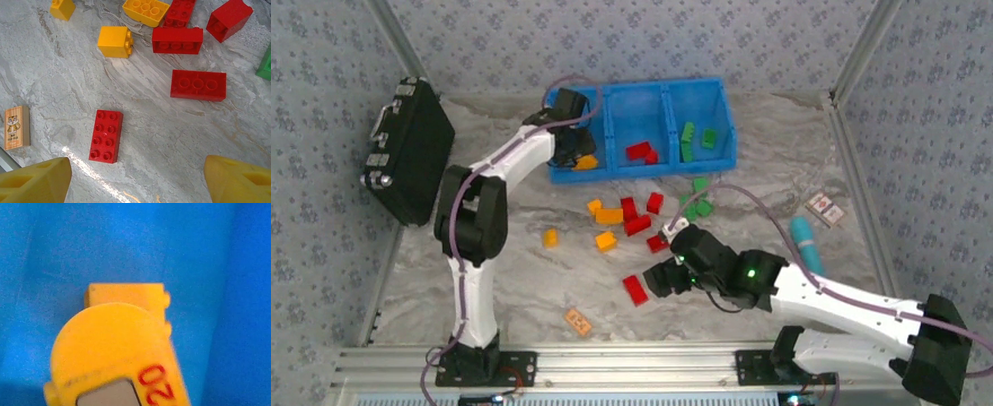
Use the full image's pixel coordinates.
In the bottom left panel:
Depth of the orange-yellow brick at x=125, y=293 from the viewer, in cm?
Depth: 13.3 centimeters.
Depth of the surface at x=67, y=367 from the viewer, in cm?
Depth: 8.2 centimeters.
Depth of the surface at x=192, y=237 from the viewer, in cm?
Depth: 18.2 centimeters.
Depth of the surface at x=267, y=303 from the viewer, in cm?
Depth: 13.7 centimeters.
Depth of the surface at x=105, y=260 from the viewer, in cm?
Depth: 16.5 centimeters.
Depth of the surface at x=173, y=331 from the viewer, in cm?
Depth: 17.1 centimeters.
